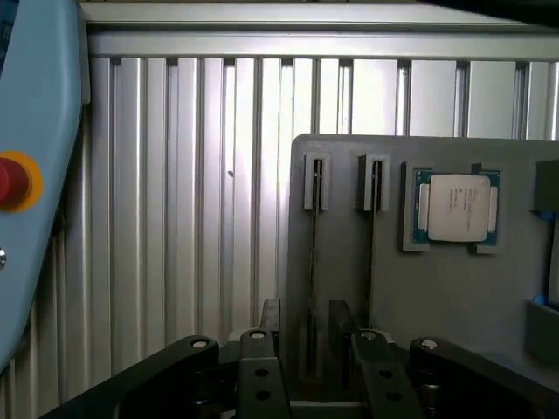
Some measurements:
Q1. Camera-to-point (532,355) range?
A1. 0.231 m.

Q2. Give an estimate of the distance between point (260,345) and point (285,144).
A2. 0.163 m.

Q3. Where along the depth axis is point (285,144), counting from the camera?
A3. 0.241 m.

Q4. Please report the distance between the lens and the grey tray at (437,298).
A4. 0.232 m.

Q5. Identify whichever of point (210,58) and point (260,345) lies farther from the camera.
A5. Point (210,58).

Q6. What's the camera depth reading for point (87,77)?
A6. 0.222 m.

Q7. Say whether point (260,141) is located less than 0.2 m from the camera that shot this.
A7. No.

